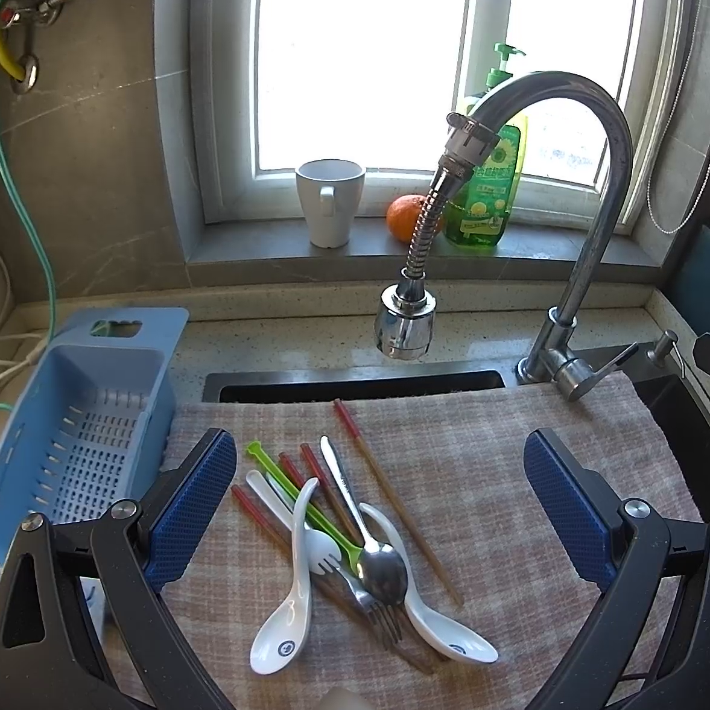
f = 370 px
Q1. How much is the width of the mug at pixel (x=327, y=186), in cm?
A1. About 7.1 cm.

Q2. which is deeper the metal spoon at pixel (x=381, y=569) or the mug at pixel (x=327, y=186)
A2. the mug

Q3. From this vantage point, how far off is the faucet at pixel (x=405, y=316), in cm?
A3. Close to 28.3 cm.

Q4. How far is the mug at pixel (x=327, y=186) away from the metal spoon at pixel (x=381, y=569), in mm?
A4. Estimated: 376 mm.

